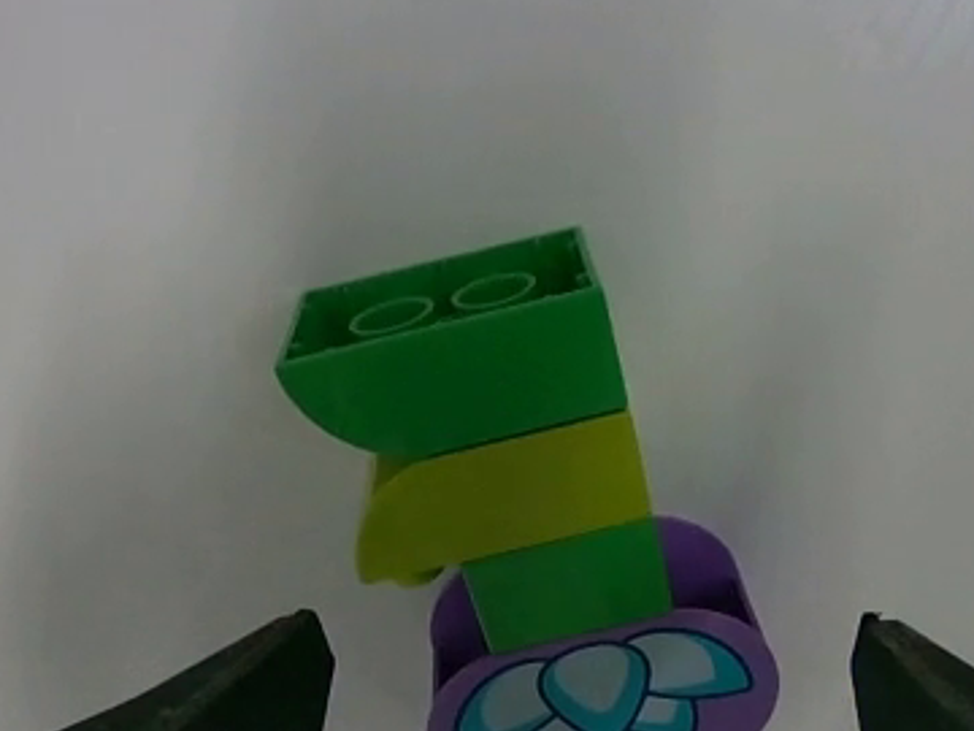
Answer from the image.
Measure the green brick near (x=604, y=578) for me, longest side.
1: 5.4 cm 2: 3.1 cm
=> 2
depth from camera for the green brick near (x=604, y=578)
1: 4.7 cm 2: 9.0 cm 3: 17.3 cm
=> 3
